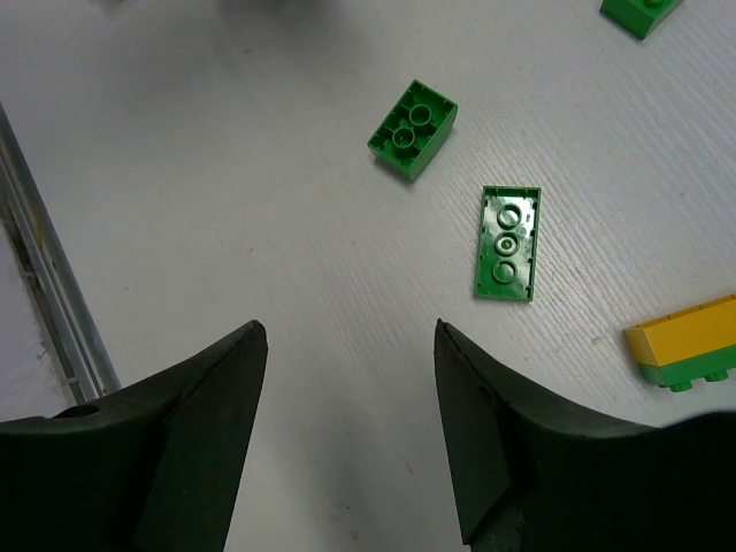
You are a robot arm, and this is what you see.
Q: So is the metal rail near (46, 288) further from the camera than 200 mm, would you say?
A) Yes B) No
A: A
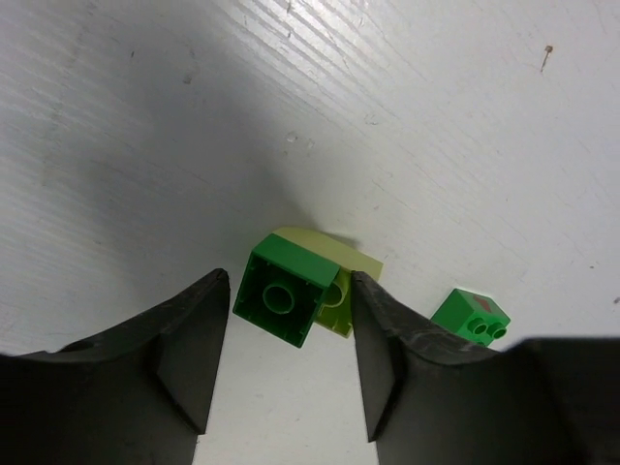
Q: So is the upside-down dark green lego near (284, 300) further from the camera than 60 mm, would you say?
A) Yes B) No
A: A
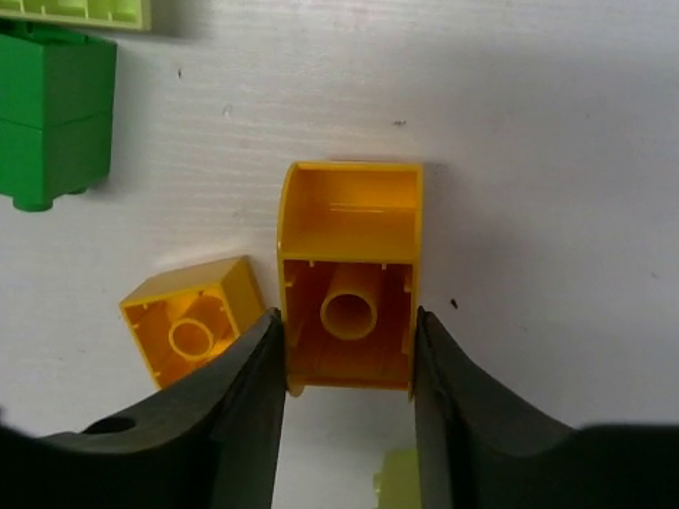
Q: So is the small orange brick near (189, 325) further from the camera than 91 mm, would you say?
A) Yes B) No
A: A
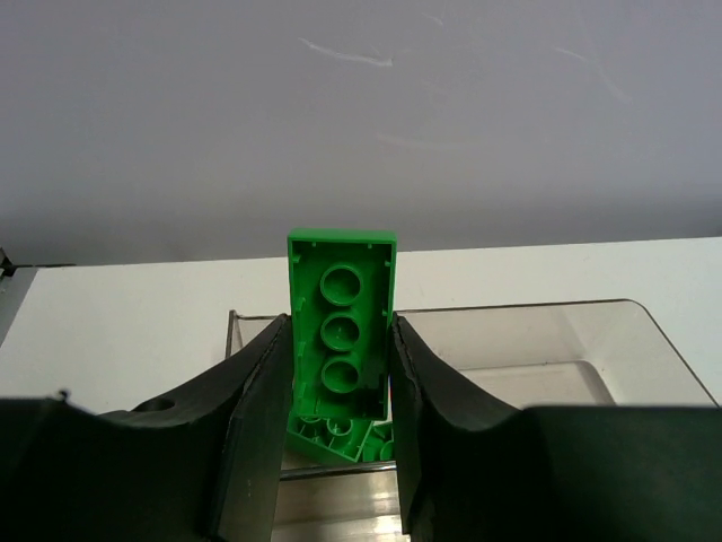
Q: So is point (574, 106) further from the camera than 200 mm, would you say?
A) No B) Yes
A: B
